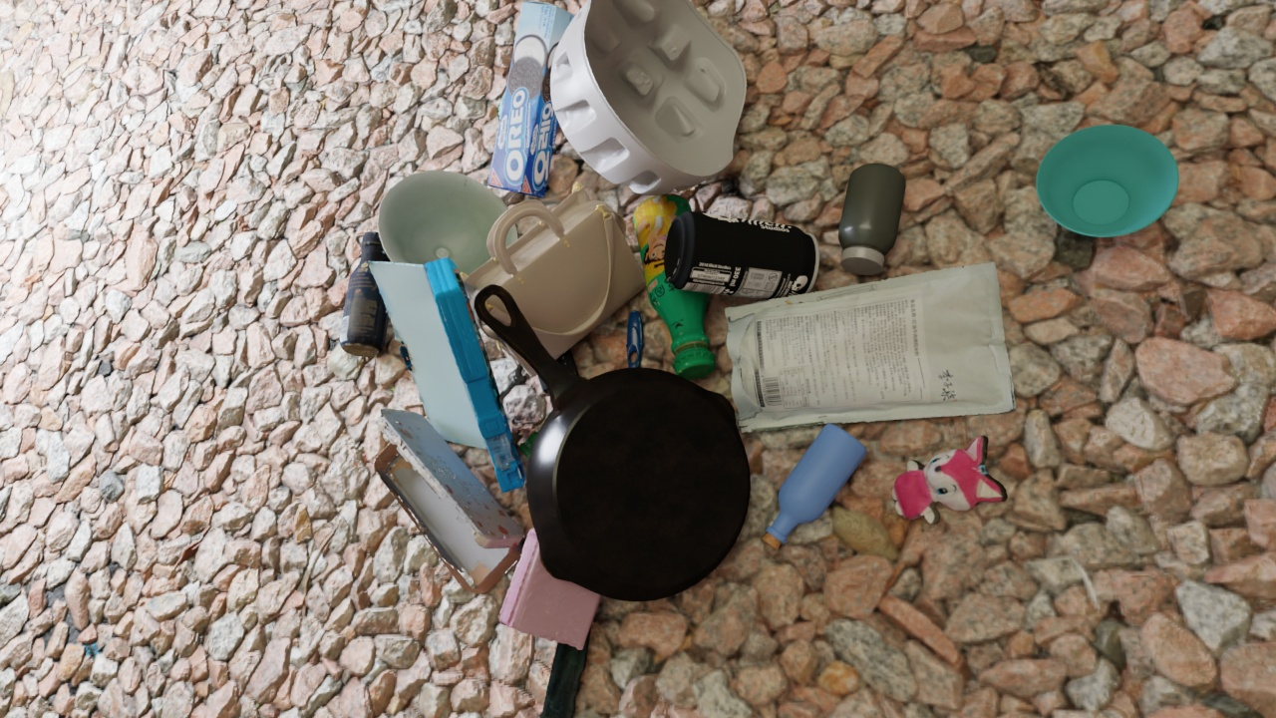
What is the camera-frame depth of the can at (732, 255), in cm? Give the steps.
Edges: (664, 248), (818, 270)
Physical span across the line of sight ≈ 16.1 cm
Span in the image = √((818 − 664)² + (270 − 248)²) = 156 px
Focal length ≈ 910 px
Distance from the camera = focal length × physical span ÷ span in the image = 910 × 16.1 ÷ 156 = 93.9 cm
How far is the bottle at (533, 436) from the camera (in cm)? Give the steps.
Edges: (580, 376), (523, 456)
Physical span across the line of sight ≈ 10.8 cm
Span in the image = √((580 − 523)² + (456 − 376)²) = 98 px
Distance from the camera = focal length × physical span ÷ span in the image = 910 × 10.8 ÷ 98 = 100.3 cm
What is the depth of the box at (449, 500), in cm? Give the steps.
Edges: (380, 411), (513, 564)
Physical span across the line of sight ≈ 22.5 cm
Span in the image = √((513 − 380)² + (564 − 411)²) = 203 px
Distance from the camera = focal length × physical span ÷ span in the image = 910 × 22.5 ÷ 203 = 100.9 cm
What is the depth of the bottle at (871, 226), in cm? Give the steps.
Edges: (880, 163), (857, 276)
Physical span across the line of sight ≈ 12.1 cm
Span in the image = √((880 − 857)² + (276 − 163)²) = 115 px
Distance from the camera = focal length × physical span ÷ span in the image = 910 × 12.1 ÷ 115 = 95.7 cm
